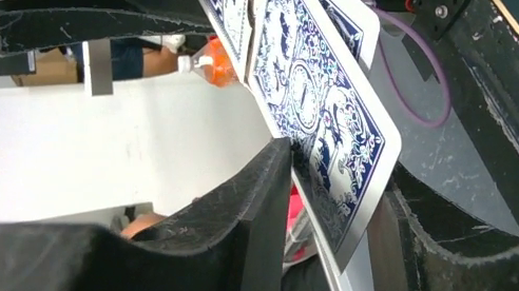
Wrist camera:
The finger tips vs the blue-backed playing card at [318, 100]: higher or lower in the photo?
lower
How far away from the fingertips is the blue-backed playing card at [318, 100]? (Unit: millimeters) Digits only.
31
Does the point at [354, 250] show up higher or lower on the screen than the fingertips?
lower
